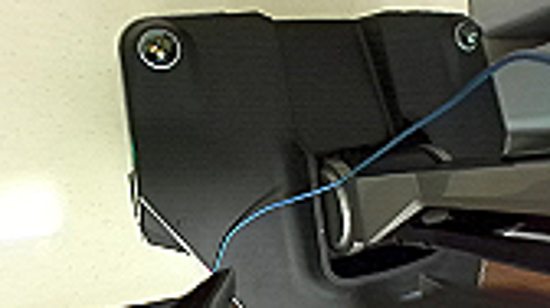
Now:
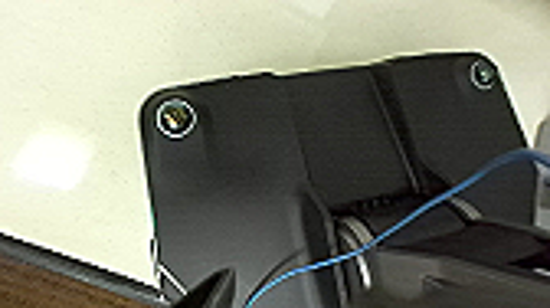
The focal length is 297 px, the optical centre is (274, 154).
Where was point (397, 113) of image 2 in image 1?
[383, 67]
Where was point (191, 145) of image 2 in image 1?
[176, 78]
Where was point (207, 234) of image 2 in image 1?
[190, 170]
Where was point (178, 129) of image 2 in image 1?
[162, 60]
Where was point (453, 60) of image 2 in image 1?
[439, 20]
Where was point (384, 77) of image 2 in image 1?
[373, 30]
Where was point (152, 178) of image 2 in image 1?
[132, 110]
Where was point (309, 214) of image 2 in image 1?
[293, 156]
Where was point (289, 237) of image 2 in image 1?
[273, 177]
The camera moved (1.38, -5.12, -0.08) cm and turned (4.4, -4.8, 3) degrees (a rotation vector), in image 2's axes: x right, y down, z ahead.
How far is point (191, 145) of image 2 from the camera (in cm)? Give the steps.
Same point in image 1: (176, 78)
Lens distortion: small
With the camera's turn undone = (176, 78) rotated by (-4.4, 4.8, -3) degrees = (201, 108)
Disparity in y = 108 - 145 = -37 px
Pixels from centre = 108 - 154 = -46 px
Depth = (focal length * move down - pixels from centre * move ahead) / disparity = (297 * (-5.12) - (-46) * (-0.08)) / (-37) = (-1520.64 - 3.68) / (-37) = -1524.32 / (-37) = 41.2 cm
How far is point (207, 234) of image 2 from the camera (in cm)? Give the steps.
Same point in image 1: (190, 170)
Lens distortion: small
With the camera's turn undone = (190, 170) rotated by (-4.4, 4.8, -3) degrees = (217, 196)
Disparity in y = 196 - 234 = -38 px
Pixels from centre = 196 - 154 = 42 px
Depth = (focal length * move down - pixels from centre * move ahead) / disparity = (297 * (-5.12) - 42 * (-0.08)) / (-38) = (-1520.64 - (-3.36)) / (-38) = -1517.28 / (-38) = 39.9 cm
